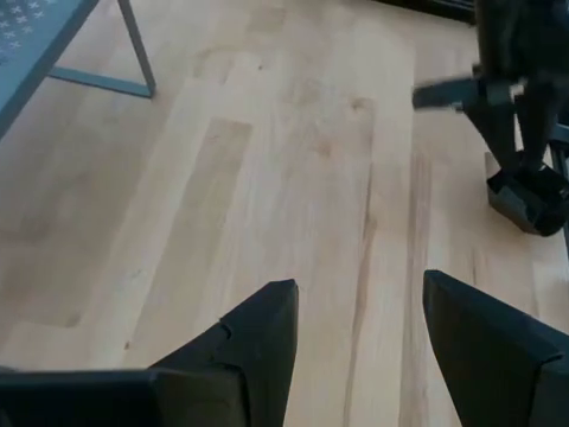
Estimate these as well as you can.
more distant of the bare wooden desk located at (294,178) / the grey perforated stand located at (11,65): the bare wooden desk
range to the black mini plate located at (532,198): 39 cm
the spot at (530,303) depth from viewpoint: 36 cm
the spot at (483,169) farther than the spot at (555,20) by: 18 cm
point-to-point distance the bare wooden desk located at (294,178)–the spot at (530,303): 27 cm
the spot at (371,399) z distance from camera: 31 cm
